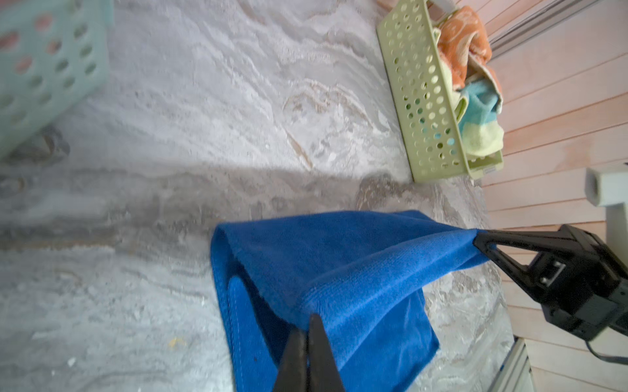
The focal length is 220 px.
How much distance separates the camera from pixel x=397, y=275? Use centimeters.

13.9 cm.

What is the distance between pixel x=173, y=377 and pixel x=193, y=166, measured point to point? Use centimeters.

14.4 cm.

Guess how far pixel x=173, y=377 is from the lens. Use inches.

6.0 in.

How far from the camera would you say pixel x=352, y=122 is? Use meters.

0.309 m.

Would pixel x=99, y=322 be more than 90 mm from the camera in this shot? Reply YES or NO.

YES.

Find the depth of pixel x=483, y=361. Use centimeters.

43.5 cm.

